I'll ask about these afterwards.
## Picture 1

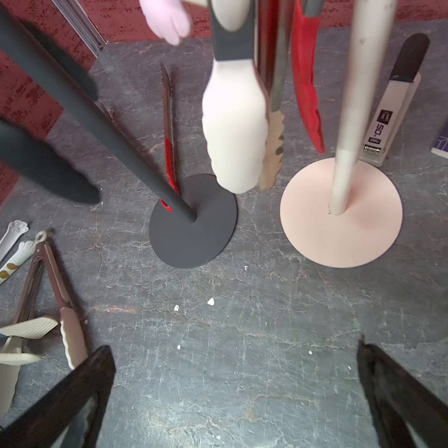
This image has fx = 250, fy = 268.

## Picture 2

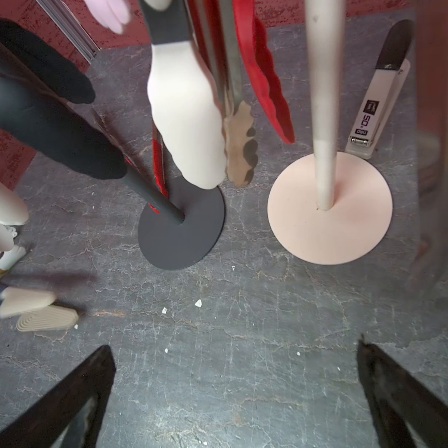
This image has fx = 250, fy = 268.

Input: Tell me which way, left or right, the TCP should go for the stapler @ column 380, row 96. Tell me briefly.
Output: Right.
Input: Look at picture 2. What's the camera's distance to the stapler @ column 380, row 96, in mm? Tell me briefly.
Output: Estimated at 289 mm.
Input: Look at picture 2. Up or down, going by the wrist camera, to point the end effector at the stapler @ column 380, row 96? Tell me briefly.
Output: Up, as the camera sees it.
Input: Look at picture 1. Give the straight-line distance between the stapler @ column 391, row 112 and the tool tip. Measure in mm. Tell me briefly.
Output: I'd put it at 325 mm.
